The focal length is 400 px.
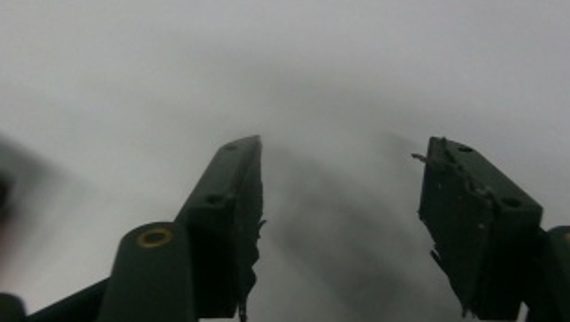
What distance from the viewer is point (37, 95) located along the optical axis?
0.457 feet

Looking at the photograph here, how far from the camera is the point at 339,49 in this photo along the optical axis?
0.141 m

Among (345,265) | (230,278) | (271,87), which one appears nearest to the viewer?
(230,278)

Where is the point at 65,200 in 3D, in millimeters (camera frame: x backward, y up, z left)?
(-126, -12, 67)

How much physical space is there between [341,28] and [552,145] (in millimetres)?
81

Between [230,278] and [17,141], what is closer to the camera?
[230,278]

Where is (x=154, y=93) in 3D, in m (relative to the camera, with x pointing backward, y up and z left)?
(-0.137, 0.023, 0.044)

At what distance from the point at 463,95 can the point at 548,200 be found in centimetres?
4.2

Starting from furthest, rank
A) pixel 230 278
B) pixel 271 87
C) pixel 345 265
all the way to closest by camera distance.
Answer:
pixel 271 87, pixel 345 265, pixel 230 278

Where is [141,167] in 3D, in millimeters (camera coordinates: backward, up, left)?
(-128, -2, 45)

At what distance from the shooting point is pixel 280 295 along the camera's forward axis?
11.3 cm

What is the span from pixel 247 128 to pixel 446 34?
80 mm

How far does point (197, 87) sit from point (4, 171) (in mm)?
65

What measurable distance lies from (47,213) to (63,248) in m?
0.013

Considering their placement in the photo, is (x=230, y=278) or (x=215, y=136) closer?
(x=230, y=278)

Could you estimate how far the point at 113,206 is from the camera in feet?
0.408

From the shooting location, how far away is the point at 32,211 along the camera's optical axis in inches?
4.92

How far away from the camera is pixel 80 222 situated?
123 mm

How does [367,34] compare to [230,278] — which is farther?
[367,34]

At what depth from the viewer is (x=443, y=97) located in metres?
0.133

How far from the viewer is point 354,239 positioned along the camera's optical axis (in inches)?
4.64

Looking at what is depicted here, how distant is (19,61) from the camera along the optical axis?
14.4 centimetres

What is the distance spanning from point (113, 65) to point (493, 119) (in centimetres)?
13.1
